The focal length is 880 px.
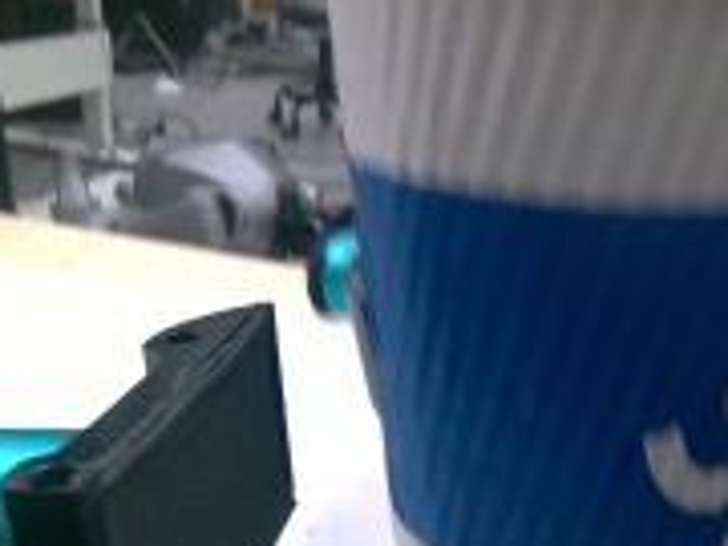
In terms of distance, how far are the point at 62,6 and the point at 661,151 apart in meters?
3.03

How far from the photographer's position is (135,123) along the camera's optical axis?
316.4cm

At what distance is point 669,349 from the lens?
88mm

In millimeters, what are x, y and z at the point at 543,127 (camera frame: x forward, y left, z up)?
(84, -17, 14)

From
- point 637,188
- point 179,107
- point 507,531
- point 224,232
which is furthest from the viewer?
point 179,107

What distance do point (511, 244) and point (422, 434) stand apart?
3.1 centimetres

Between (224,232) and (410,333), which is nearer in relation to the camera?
(410,333)

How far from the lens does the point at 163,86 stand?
370.2 centimetres

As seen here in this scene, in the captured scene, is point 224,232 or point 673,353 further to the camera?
point 224,232

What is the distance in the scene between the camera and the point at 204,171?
6.646 ft

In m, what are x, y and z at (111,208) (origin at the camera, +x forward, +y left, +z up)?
(2.292, 0.586, 0.149)

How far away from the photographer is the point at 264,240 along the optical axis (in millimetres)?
2039

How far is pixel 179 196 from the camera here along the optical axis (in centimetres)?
202.7

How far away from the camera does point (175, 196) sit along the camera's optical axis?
6.683 feet

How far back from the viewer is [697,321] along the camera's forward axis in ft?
0.29

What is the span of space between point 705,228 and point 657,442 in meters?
0.03

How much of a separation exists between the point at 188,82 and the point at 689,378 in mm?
3931

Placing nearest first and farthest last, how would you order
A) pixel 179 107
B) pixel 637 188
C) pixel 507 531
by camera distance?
pixel 637 188 < pixel 507 531 < pixel 179 107

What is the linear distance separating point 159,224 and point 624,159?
196.9cm

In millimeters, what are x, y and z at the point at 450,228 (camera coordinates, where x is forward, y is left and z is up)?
(93, -9, 5)

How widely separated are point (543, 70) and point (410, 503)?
0.202 ft

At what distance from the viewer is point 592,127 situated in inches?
3.23

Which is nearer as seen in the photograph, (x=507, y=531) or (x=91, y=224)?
(x=507, y=531)
